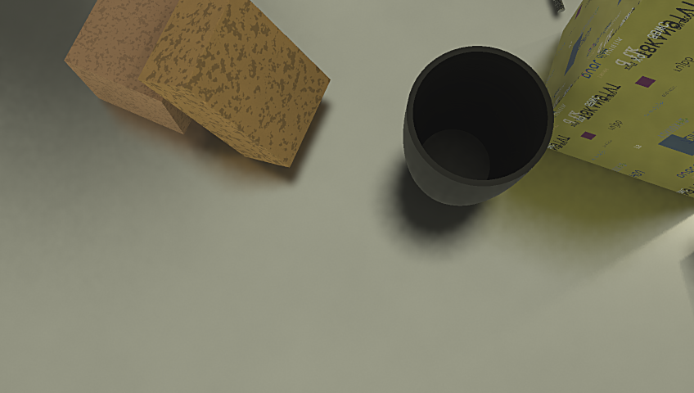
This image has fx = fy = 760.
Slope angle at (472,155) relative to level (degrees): 0
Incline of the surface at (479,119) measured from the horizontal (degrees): 78
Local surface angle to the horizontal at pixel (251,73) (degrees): 56
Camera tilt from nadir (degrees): 13
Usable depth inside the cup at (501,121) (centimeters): 9.2
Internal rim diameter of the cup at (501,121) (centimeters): 6.5
